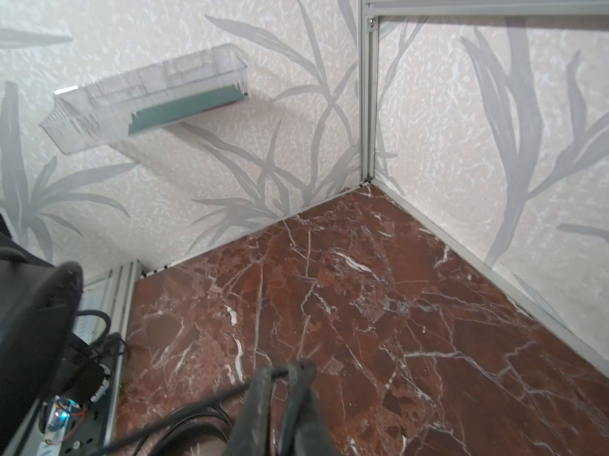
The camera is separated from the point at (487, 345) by 43.2 centimeters.
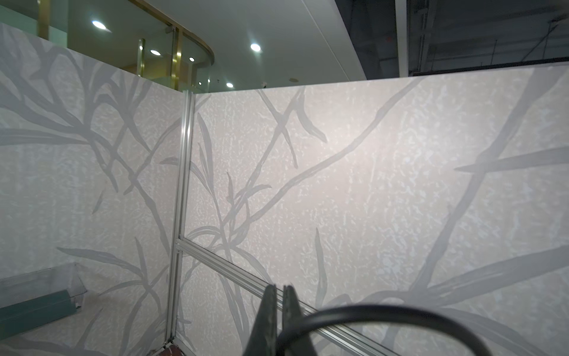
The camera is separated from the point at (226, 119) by 68.4 centimeters.
